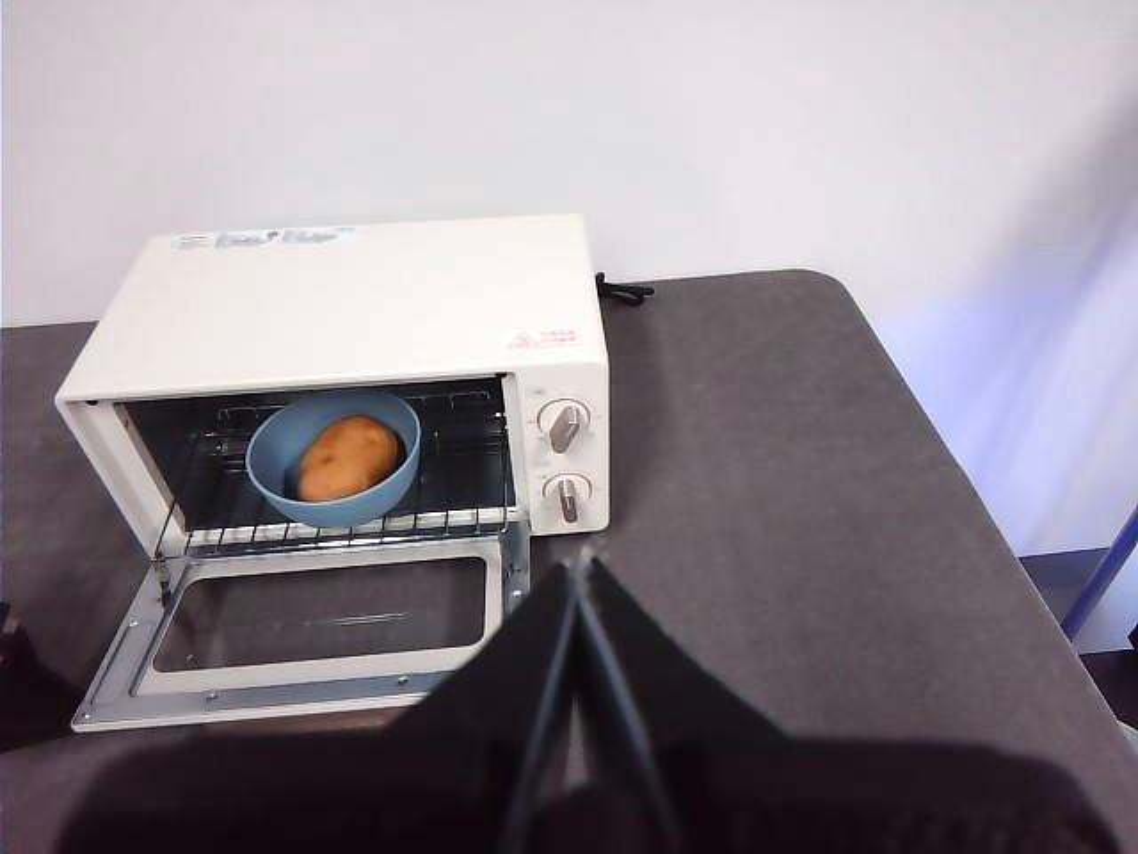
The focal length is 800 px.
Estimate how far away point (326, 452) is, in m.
0.56
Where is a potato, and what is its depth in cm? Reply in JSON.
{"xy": [345, 456], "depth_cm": 55.7}
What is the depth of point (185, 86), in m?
0.77
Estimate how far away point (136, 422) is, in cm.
55.6
